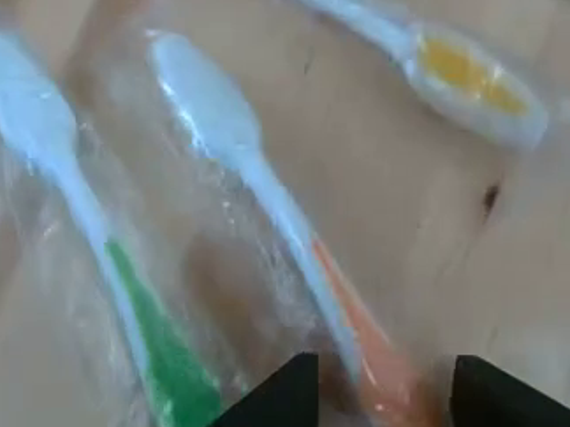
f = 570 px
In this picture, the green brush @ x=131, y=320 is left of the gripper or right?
left
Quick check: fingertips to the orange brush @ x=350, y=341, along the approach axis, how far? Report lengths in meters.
0.006 meters
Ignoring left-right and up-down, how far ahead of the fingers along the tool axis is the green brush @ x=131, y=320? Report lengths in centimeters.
1.1 centimeters
